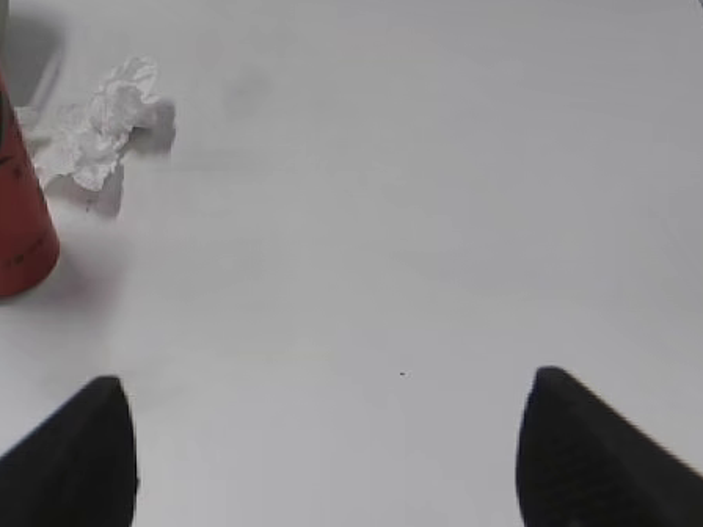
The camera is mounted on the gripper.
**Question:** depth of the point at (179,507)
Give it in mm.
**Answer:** approximately 320 mm

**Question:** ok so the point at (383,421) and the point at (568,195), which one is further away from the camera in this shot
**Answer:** the point at (568,195)

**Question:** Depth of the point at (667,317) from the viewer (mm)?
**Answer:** approximately 409 mm

